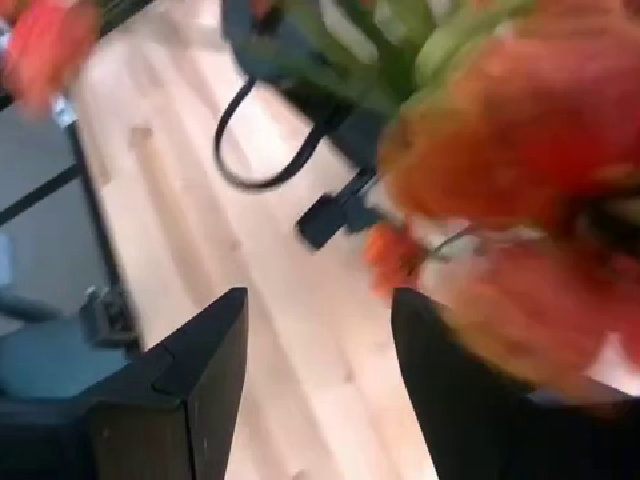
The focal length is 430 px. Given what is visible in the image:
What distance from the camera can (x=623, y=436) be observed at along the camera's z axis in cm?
4.4

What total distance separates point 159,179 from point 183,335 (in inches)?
18.45

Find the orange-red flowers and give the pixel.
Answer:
(559, 147)

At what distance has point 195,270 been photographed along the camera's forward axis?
457 millimetres

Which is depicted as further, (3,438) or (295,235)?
(295,235)

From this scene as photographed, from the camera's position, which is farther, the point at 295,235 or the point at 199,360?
the point at 295,235

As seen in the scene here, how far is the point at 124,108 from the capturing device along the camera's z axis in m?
0.554

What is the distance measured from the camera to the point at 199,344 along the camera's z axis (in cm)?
7.3

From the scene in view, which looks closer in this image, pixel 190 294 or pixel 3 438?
pixel 3 438

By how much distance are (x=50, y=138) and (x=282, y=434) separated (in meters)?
1.916

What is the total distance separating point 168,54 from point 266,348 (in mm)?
410

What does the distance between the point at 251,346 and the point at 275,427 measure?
77 millimetres

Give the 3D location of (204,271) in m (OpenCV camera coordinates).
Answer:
(-0.123, 0.033, 0.454)

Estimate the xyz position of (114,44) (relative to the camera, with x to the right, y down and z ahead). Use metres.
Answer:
(-0.297, -0.281, 0.596)

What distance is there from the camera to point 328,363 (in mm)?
395

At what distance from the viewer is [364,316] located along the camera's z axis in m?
0.398

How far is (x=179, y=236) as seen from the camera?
1.556 feet

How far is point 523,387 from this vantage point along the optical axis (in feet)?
0.205
